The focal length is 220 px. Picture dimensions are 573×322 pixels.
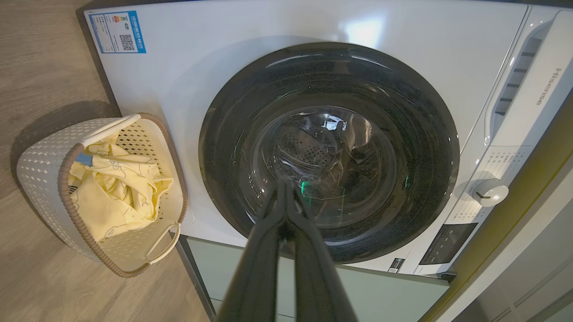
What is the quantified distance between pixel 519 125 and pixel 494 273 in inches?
13.09

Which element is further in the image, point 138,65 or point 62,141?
point 138,65

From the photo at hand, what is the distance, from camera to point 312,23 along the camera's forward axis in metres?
0.307

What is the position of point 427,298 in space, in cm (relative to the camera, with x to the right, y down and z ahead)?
(39.1, 39.2, 58.4)

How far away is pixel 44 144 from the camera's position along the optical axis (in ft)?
1.024

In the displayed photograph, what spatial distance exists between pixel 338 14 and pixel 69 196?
43.5cm

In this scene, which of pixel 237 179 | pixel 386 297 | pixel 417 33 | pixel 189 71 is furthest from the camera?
pixel 386 297

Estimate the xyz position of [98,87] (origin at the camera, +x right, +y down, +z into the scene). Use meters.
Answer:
(-0.379, -0.139, 0.433)

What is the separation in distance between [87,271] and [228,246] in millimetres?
327

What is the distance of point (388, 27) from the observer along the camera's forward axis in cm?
29.4

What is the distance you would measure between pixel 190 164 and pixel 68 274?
1.084 feet

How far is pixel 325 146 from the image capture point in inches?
17.00

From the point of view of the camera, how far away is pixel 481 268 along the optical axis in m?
0.453

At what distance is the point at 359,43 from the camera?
0.309m

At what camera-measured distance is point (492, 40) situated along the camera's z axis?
0.286m

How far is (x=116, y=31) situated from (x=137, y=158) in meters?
0.234

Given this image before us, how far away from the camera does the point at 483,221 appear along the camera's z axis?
443 millimetres

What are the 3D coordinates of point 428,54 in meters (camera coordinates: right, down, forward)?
(0.205, -0.145, 0.307)

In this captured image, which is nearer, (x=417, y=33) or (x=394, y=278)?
(x=417, y=33)

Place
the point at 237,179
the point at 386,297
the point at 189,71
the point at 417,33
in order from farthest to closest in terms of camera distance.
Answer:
the point at 386,297 → the point at 237,179 → the point at 189,71 → the point at 417,33

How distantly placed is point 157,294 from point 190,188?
1.529 feet

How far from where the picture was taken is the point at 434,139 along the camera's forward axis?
0.346m

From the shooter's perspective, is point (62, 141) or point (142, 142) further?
point (142, 142)
